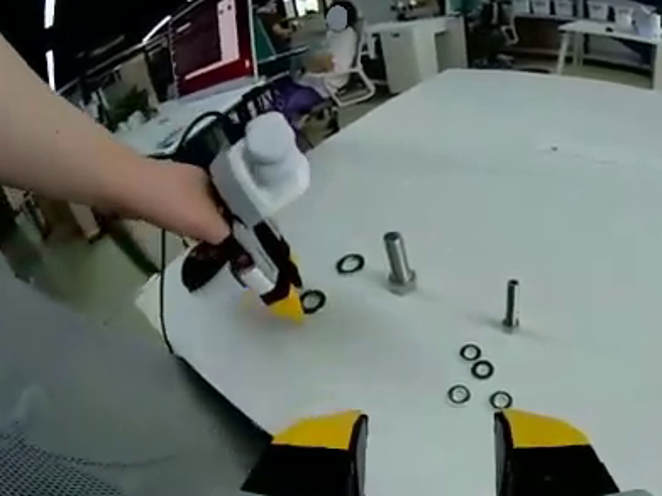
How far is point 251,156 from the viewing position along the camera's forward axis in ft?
0.856

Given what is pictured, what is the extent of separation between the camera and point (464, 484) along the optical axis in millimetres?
204

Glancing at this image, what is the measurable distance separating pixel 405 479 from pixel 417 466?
14 mm

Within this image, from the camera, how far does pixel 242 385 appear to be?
342mm

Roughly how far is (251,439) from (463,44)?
13.806 ft

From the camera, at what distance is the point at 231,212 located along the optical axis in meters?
0.295

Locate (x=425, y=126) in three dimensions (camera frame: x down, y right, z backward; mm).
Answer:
(-264, 194, -719)

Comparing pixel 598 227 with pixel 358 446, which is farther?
pixel 598 227

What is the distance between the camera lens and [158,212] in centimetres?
26.6

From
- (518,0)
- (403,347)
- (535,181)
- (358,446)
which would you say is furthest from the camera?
(518,0)

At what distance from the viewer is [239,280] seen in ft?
1.061

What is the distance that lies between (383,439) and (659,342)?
0.265 metres

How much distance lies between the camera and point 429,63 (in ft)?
10.903

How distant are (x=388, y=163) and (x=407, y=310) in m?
0.344

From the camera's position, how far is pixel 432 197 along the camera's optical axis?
19.45 inches

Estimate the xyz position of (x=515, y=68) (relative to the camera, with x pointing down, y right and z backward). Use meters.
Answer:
(-2.253, 2.122, -3.564)

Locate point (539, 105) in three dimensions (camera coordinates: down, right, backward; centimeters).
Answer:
(-34.0, 46.3, -68.1)

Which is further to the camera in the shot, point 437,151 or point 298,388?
point 437,151

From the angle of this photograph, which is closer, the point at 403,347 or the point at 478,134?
the point at 403,347

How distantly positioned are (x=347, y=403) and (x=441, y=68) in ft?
13.518

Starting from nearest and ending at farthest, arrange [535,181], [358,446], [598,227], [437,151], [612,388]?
[358,446] < [612,388] < [598,227] < [535,181] < [437,151]

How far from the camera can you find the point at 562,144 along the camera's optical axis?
1.703 feet

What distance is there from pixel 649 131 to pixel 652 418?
0.635 metres
